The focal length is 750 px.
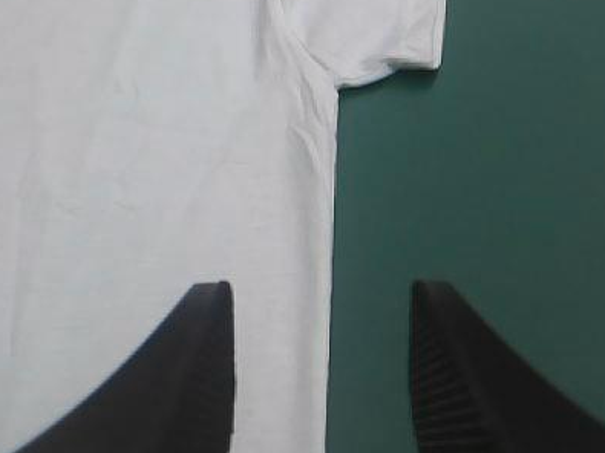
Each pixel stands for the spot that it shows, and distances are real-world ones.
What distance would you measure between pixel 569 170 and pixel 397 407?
160 mm

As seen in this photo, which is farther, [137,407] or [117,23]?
[117,23]

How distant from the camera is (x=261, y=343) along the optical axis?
34.4cm

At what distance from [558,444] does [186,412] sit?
0.132 feet

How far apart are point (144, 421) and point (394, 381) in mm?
263

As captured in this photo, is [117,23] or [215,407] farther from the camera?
[117,23]

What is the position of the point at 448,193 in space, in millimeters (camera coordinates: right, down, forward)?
(75, -17, 390)

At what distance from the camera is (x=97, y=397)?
0.088 meters

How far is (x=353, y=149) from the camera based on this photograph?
407 mm

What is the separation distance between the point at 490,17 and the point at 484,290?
0.643 feet

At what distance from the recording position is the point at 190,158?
0.392 meters

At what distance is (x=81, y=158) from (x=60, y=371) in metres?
0.114

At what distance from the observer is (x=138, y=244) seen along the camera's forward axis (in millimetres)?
363

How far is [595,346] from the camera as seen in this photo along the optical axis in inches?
13.52

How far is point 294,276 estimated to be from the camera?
36.2cm

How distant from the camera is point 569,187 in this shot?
39.2cm

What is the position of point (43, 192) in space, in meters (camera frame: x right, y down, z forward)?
(-0.129, -0.017, 0.379)

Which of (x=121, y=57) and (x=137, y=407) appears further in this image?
(x=121, y=57)

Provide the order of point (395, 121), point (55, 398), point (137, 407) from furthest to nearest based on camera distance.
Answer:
1. point (395, 121)
2. point (55, 398)
3. point (137, 407)

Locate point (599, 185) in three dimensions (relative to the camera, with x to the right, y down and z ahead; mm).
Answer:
(154, -21, 392)

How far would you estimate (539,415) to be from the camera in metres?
0.083

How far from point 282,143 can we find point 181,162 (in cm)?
5.4

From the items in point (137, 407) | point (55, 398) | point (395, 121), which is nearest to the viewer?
point (137, 407)
